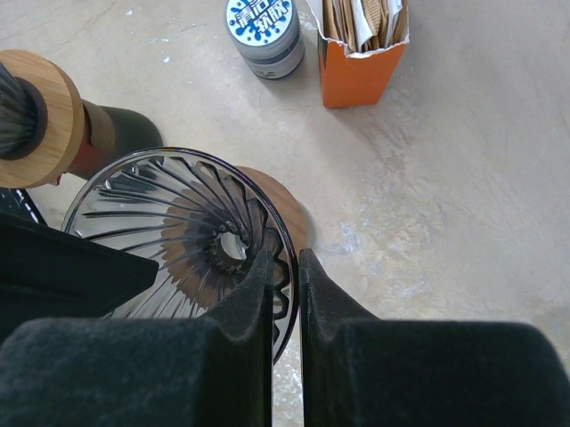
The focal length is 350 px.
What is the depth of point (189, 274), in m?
0.198
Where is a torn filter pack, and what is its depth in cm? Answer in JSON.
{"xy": [369, 26], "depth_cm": 22.3}
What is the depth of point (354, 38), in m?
0.236
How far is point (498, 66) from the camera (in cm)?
33.7
